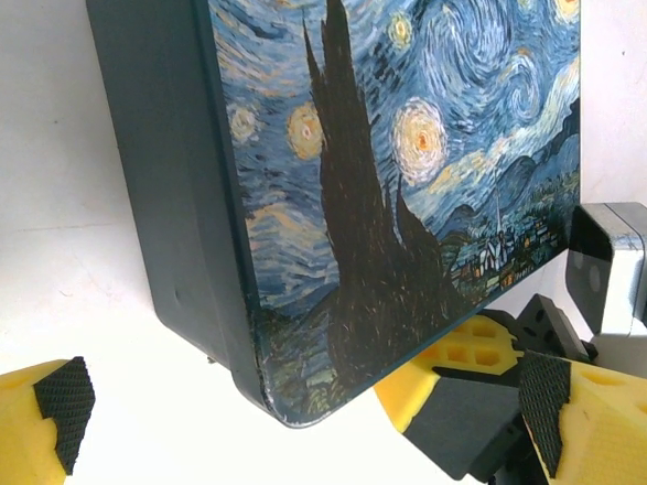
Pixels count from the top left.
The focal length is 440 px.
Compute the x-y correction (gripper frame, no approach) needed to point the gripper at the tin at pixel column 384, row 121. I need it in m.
right by 0.019 and up by 0.049
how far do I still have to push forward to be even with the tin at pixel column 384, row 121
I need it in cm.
3.1
